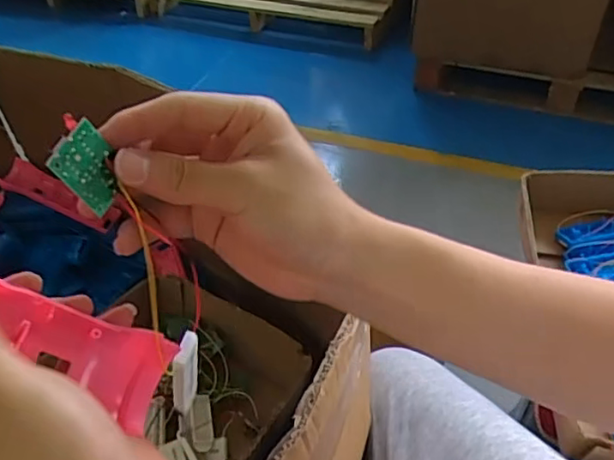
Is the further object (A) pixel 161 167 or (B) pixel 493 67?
(B) pixel 493 67

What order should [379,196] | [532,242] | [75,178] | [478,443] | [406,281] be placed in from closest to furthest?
[75,178] < [406,281] < [478,443] < [532,242] < [379,196]

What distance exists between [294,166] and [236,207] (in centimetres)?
3.2

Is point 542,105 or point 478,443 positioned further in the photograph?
point 542,105

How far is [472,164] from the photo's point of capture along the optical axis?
179.5cm

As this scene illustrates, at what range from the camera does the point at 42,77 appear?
2.380 feet

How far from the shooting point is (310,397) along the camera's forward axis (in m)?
0.35

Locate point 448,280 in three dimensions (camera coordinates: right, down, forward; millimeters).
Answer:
(70, 25, 293)

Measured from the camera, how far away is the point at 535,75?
81.02 inches

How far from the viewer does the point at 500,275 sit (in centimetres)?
30.6

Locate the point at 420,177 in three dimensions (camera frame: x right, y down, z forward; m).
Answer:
(0.355, -0.165, 1.861)

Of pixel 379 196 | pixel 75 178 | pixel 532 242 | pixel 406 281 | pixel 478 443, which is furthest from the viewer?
pixel 379 196

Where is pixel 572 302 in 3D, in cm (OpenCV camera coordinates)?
(14.0, 3.8, 31.4)

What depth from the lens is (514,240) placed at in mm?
1778

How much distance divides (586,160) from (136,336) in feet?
6.68

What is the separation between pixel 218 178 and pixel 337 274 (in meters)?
0.07

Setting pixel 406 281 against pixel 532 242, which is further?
pixel 532 242

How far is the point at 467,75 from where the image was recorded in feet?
6.93

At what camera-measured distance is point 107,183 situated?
0.850 ft

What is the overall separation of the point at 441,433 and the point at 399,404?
0.205 feet

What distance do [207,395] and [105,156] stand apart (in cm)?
41.4

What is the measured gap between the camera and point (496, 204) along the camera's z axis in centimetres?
179.8

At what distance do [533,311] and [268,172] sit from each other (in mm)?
153
